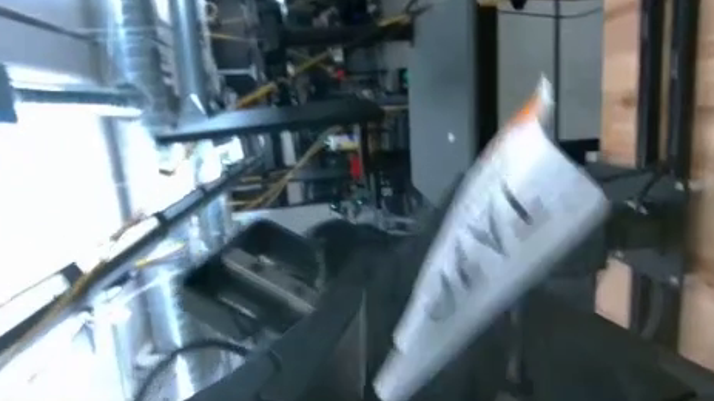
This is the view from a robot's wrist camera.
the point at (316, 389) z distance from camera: 6 centimetres
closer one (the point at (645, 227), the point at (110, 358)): the point at (645, 227)
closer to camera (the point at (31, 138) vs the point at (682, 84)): the point at (682, 84)
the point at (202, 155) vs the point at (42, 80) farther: the point at (202, 155)
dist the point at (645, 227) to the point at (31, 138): 354 centimetres
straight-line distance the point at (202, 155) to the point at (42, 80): 148 centimetres
